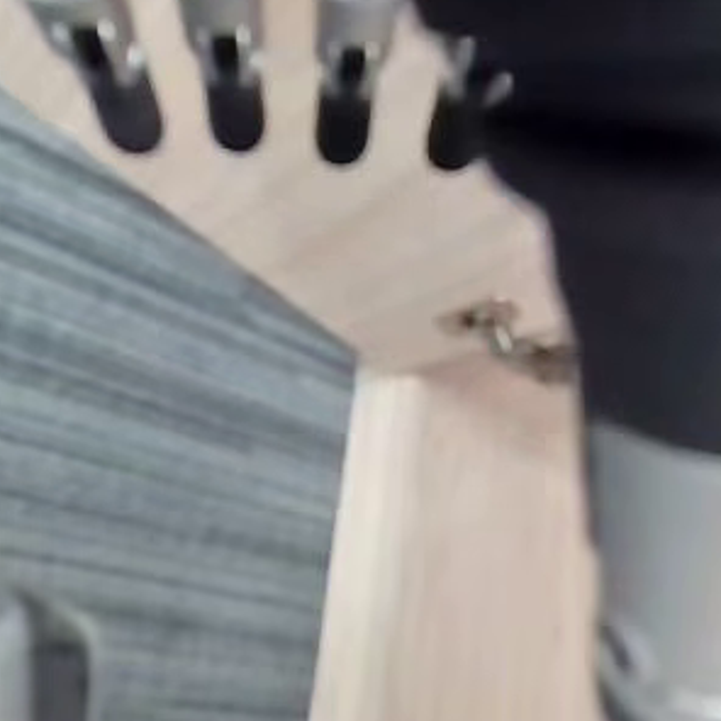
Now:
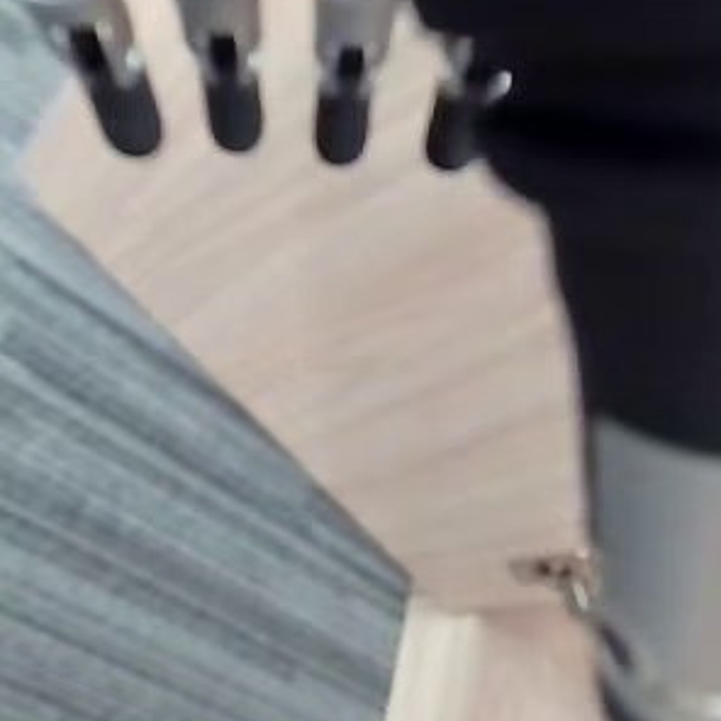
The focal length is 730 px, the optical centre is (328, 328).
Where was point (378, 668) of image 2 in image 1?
[332, 434]
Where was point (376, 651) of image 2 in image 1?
[329, 420]
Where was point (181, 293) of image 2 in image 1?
[56, 82]
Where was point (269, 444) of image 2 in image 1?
[194, 238]
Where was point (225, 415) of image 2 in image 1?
[143, 214]
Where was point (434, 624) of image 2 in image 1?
[380, 388]
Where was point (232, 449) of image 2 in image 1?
[156, 247]
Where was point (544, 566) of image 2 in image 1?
[469, 317]
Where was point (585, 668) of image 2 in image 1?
[520, 407]
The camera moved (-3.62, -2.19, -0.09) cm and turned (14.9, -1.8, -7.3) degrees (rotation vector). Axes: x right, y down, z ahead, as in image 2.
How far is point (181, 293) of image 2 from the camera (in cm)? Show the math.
In image 1: (56, 82)
Lens distortion: small
With the camera's turn undone = (56, 82) rotated by (-14.9, 1.8, 7.3) degrees = (116, 253)
Parallax in x = 116 - 181 = -65 px
Pixels from centre = 116 - 328 = -212 px
Depth = (focal length * move right - pixels from centre * move ahead) / parallax = (730 * (-3.62) - (-212) * (-0.09)) / (-65) = (-2642.6 - 19.08) / (-65) = -2661.68 / (-65) = 40.9 cm
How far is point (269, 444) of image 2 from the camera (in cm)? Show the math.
In image 1: (194, 238)
Lens distortion: small
With the camera's turn undone = (194, 238) rotated by (-14.9, 1.8, 7.3) degrees = (218, 414)
Parallax in x = 218 - 269 = -51 px
Pixels from centre = 218 - 328 = -110 px
Depth = (focal length * move right - pixels from centre * move ahead) / parallax = (730 * (-3.62) - (-110) * (-0.09)) / (-51) = (-2642.6 - 9.9) / (-51) = -2652.5 / (-51) = 52.0 cm
